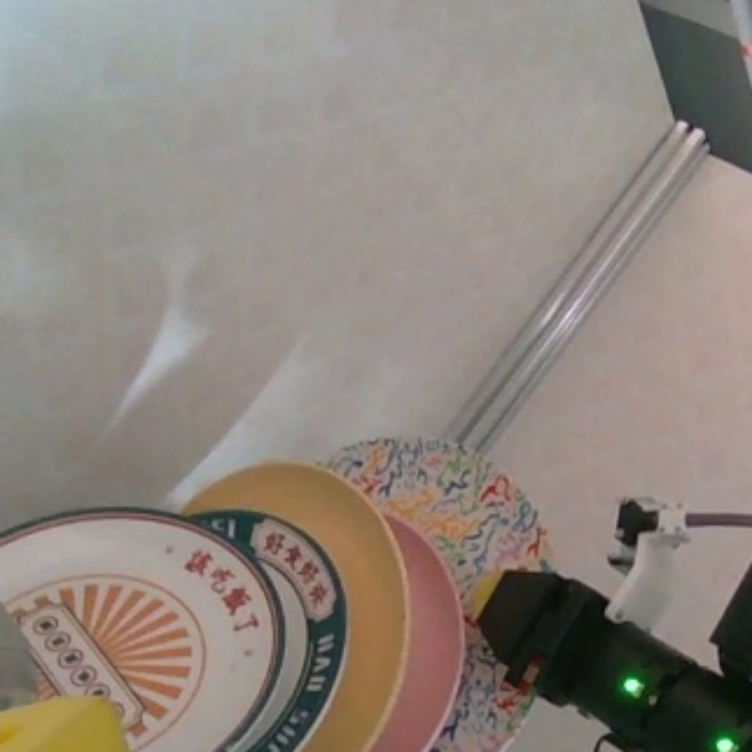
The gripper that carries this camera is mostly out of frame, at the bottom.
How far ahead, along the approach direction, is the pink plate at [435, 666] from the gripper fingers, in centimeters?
33.5 centimeters or so.
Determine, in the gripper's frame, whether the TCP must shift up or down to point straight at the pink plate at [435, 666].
It's down in the gripper's frame.
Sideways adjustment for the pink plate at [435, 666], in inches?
Close to 1.7 inches left.
